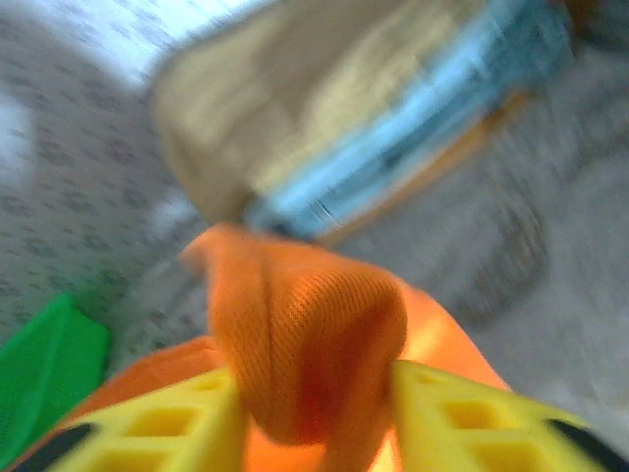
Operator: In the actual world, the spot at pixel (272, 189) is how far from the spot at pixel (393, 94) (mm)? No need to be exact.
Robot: Roughly 137 mm
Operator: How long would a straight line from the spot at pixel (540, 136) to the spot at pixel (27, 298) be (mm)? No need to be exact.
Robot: Roughly 835 mm
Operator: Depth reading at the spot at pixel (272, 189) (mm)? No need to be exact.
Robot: Roughly 362 mm
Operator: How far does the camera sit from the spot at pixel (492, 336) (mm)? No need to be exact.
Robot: Roughly 281 mm
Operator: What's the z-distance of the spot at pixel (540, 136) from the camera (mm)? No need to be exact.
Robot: Roughly 330 mm
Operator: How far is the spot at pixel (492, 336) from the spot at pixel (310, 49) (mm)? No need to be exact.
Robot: Roughly 317 mm
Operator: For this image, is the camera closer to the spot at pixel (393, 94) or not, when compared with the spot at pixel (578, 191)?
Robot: No
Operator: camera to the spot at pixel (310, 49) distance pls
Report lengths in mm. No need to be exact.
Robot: Roughly 390 mm
